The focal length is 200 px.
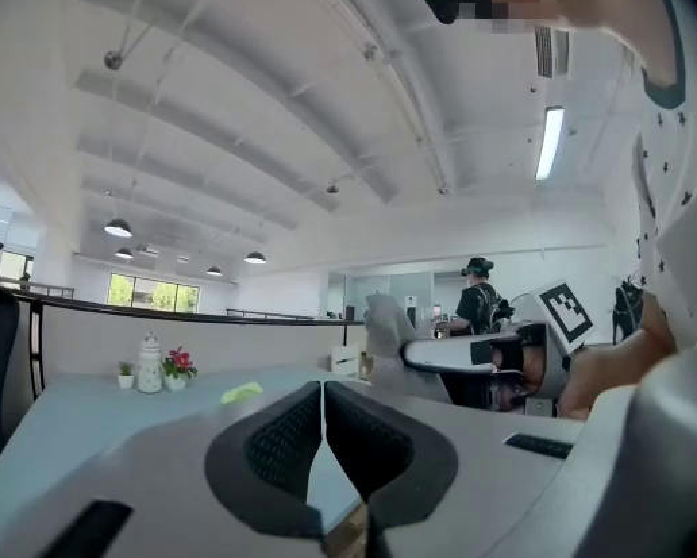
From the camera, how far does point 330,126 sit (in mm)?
2606

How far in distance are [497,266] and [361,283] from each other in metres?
3.726

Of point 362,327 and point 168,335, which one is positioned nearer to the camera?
point 168,335

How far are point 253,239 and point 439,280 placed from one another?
5.398 m

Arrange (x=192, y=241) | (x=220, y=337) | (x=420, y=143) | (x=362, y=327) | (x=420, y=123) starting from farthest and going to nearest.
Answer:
(x=192, y=241), (x=420, y=143), (x=420, y=123), (x=362, y=327), (x=220, y=337)

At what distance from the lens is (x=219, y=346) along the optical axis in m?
0.799

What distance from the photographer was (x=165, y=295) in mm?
4044

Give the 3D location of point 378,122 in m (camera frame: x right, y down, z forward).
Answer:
(0.489, -2.218, 2.498)

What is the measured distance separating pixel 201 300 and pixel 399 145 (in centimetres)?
624.5

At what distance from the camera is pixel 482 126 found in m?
2.209

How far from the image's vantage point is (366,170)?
3508 mm

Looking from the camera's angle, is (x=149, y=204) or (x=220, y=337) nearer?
(x=220, y=337)

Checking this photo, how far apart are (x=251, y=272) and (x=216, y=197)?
93.22 inches

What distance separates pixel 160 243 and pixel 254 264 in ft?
9.192

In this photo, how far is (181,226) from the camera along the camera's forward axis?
443.8cm

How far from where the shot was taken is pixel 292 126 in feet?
8.372

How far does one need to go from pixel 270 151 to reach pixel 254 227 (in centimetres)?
288.6

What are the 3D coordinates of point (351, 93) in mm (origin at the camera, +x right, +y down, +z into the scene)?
(116, -2309, 2042)

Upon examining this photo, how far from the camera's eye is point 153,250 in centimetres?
389.8

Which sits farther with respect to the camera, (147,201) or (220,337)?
(147,201)

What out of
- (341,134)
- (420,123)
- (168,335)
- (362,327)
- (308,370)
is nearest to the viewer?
(168,335)

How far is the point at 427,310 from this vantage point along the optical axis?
5.152 meters

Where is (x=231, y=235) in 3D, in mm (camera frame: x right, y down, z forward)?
(-3428, -1312, 5336)
